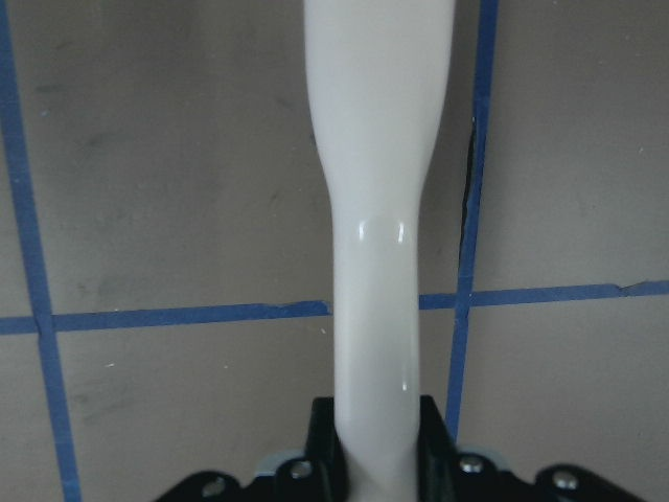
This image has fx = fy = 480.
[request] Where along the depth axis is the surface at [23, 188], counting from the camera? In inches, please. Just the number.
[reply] 9.4
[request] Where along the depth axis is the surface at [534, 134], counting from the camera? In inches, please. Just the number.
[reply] 10.8
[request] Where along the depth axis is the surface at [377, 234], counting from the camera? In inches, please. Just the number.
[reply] 5.4
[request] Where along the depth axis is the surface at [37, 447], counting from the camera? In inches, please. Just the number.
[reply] 11.0
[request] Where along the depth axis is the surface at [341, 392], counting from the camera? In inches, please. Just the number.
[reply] 5.4
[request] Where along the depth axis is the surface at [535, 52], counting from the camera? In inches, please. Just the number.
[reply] 10.2
